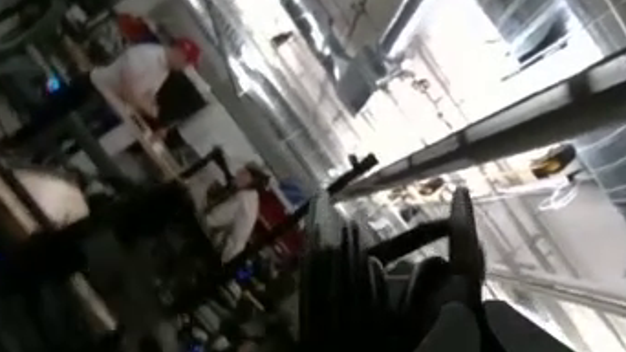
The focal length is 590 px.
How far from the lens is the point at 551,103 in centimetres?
217.5

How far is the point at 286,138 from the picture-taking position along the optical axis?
18.888 feet

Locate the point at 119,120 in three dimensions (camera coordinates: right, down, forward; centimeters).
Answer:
(-146.9, -42.0, 498.4)

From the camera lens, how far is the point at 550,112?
2.216m

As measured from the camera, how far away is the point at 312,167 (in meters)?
5.745

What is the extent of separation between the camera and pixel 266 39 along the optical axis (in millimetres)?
5802

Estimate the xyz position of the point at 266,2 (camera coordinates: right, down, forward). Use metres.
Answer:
(-0.400, -1.596, 5.804)

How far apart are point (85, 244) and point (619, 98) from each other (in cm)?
200.6

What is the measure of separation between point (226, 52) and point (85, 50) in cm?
115.9

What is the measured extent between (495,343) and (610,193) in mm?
3168

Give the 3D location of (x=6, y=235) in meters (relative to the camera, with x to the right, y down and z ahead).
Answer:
(-1.019, 0.209, 2.187)

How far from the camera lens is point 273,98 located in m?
5.780

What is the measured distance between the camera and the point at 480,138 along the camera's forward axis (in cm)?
306.2

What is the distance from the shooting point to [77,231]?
96.09 inches

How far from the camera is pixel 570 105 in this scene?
2039 mm

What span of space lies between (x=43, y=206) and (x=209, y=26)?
368.0 cm
